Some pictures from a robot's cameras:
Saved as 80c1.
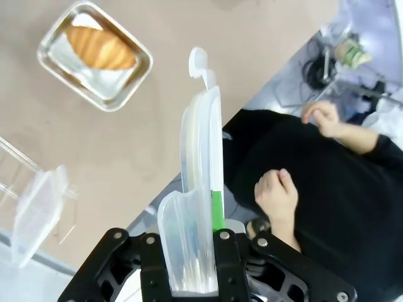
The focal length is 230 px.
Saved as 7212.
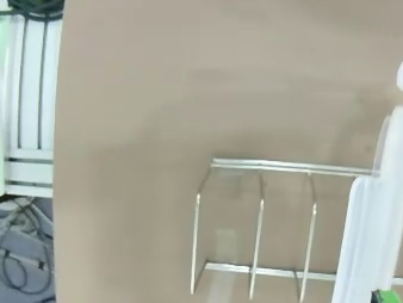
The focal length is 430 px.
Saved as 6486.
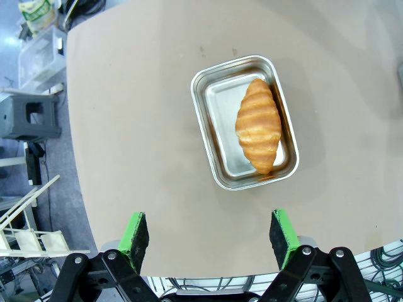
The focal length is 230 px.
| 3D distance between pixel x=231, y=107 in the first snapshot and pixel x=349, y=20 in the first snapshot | 220.1 cm |
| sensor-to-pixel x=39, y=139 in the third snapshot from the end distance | 37.0 cm |
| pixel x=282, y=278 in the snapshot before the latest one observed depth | 34.8 cm |
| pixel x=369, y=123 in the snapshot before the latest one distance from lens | 32.8 cm |
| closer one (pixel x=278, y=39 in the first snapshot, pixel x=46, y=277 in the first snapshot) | Pixel x=278, y=39 in the first snapshot |
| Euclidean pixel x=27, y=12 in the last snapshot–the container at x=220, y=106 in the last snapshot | 174.8 cm |
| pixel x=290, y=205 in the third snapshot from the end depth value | 51.9 cm |
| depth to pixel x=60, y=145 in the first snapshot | 39.6 cm |
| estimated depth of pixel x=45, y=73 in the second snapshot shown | 50.2 cm |
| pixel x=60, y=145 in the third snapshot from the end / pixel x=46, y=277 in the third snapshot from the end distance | 171.2 cm |
